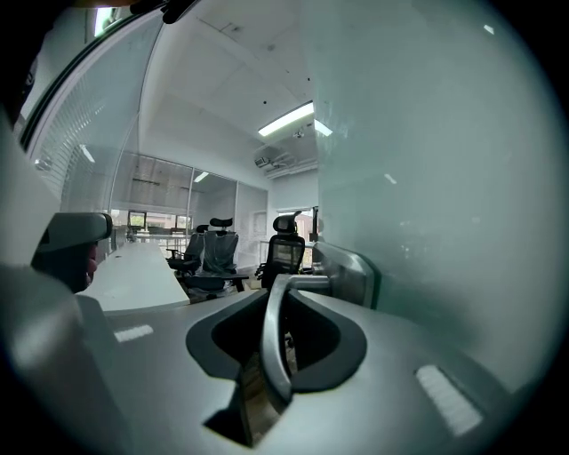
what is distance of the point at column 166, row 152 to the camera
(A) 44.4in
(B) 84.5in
(B) 84.5in
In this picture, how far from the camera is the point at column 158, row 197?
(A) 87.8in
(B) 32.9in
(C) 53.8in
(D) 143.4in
(A) 87.8in
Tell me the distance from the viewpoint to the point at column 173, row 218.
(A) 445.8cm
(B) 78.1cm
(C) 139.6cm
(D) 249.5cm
(D) 249.5cm
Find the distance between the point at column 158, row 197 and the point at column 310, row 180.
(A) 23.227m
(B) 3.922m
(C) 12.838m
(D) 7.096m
(B) 3.922m
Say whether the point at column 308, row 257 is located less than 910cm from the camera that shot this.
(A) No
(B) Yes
(B) Yes
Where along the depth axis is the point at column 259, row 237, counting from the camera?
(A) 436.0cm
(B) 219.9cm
(A) 436.0cm
